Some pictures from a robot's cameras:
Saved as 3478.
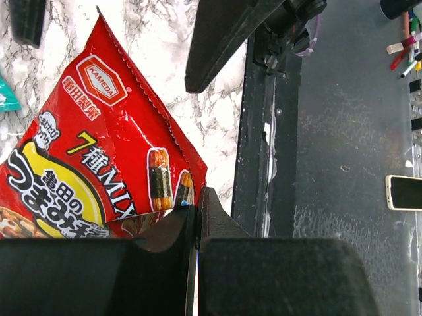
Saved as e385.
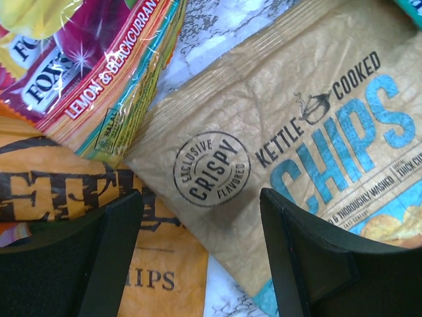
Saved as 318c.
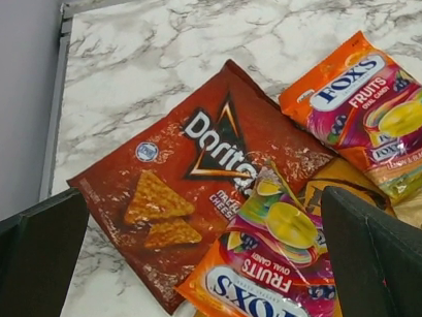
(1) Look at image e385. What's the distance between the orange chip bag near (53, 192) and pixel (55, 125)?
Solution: 57 mm
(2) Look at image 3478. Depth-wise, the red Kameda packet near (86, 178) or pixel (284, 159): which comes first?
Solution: the red Kameda packet near (86, 178)
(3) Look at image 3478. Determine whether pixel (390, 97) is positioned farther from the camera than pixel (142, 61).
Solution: yes
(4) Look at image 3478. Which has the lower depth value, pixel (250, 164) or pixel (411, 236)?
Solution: pixel (250, 164)
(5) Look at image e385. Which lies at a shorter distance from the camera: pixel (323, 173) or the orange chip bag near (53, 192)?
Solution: the orange chip bag near (53, 192)
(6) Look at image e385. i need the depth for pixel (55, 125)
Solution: 112 mm
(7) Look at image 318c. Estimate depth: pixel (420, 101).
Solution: 386 mm
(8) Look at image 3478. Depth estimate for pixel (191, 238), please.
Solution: 78 mm
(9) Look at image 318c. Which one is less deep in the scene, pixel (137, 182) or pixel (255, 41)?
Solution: pixel (137, 182)
